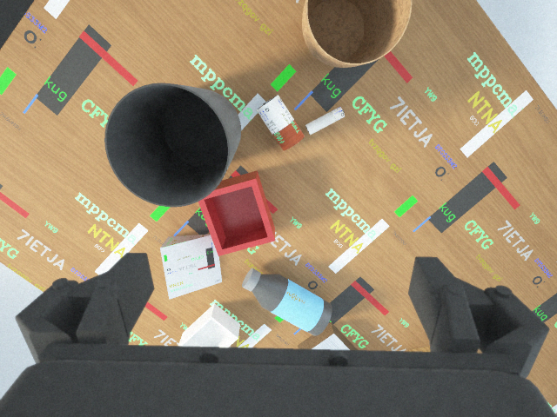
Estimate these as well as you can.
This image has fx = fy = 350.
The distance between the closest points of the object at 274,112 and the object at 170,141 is 0.025 metres.
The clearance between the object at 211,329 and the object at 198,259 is 0.036 metres.
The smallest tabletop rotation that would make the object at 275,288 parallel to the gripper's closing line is 33°.
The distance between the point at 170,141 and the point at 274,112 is 0.144 metres.
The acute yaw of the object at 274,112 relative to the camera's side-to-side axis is 56°.
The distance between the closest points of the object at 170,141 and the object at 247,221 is 0.020 metres.
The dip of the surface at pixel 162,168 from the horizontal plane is 89°.
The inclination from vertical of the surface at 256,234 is 1°.
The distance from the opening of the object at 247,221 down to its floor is 0.041 metres.
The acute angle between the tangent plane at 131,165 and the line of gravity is 1°.
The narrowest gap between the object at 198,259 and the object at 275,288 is 0.038 metres.
